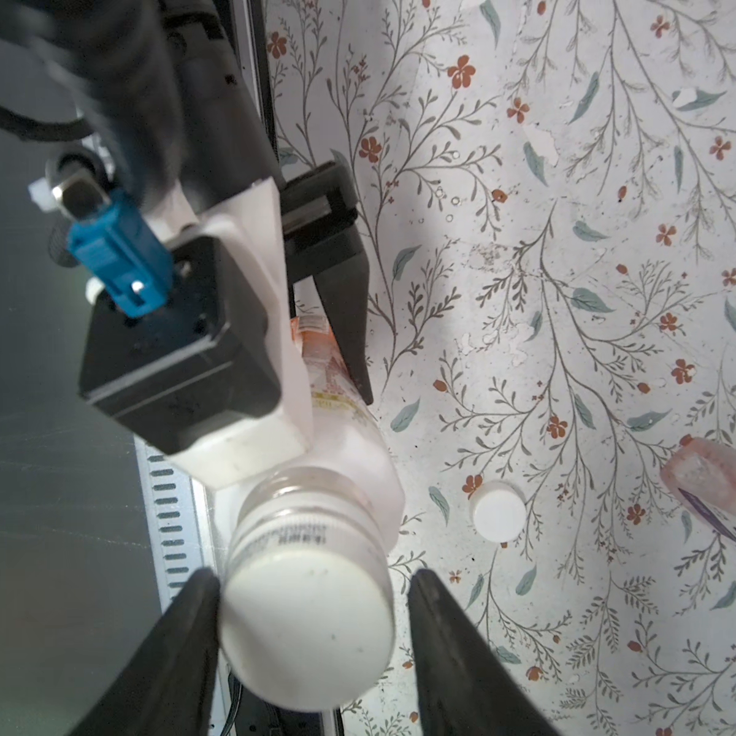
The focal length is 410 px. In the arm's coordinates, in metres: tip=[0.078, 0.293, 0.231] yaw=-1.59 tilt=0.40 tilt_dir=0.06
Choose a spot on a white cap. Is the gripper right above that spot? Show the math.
White cap: pixel (307, 630)
Going straight down, the gripper lands at: (317, 595)
Offset right in the image ≈ -0.001 m
Offset up in the image ≈ 0.000 m
Image right, in the arm's axes = (cos(yaw), sin(yaw)) = (cos(-1.59), sin(-1.59)) = (-0.019, -1.000)
Image up, in the arm's axes = (-sin(yaw), cos(yaw)) = (1.000, -0.019)
Move = offset right * image right + offset up * image up = -0.001 * (-0.019, -1.000) + 0.000 * (1.000, -0.019) = (0.000, 0.001) m
Target = tip + move = (0.078, 0.293) + (0.000, 0.001) = (0.078, 0.294) m
Distance to move = sqrt(0.000^2 + 0.001^2) = 0.001 m
Lined up (within 0.02 m)? 0.001 < 0.02, so yes
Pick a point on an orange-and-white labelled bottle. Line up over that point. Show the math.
Orange-and-white labelled bottle: pixel (359, 456)
Going straight down, the gripper lands at: (317, 595)
Offset right in the image ≈ 0.012 m
Offset up in the image ≈ 0.025 m
Image right, in the arm's axes = (cos(yaw), sin(yaw)) = (cos(-1.59), sin(-1.59)) = (-0.019, -1.000)
Image up, in the arm's axes = (-sin(yaw), cos(yaw)) = (1.000, -0.019)
Move = offset right * image right + offset up * image up = 0.012 * (-0.019, -1.000) + 0.025 * (1.000, -0.019) = (0.025, -0.012) m
Target = tip + move = (0.078, 0.293) + (0.025, -0.012) = (0.103, 0.281) m
Distance to move = sqrt(0.025^2 + (-0.012)^2) = 0.028 m
Lined up to begin with (within 0.02 m)? 0.028 >= 0.02, so no
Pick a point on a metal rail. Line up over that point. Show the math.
Metal rail: pixel (170, 509)
Going straight down, the gripper lands at: (317, 595)
Offset right in the image ≈ -0.125 m
Offset up in the image ≈ -0.073 m (measured parallel to the ground, though from here the point appears above the landing spot)
Image right, in the arm's axes = (cos(yaw), sin(yaw)) = (cos(-1.59), sin(-1.59)) = (-0.019, -1.000)
Image up, in the arm's axes = (-sin(yaw), cos(yaw)) = (1.000, -0.019)
Move = offset right * image right + offset up * image up = -0.125 * (-0.019, -1.000) + (-0.073) * (1.000, -0.019) = (-0.071, 0.126) m
Target = tip + move = (0.078, 0.293) + (-0.071, 0.126) = (0.007, 0.419) m
Distance to move = sqrt((-0.071)^2 + 0.126^2) = 0.145 m
Lined up to begin with (within 0.02 m)? 0.145 >= 0.02, so no
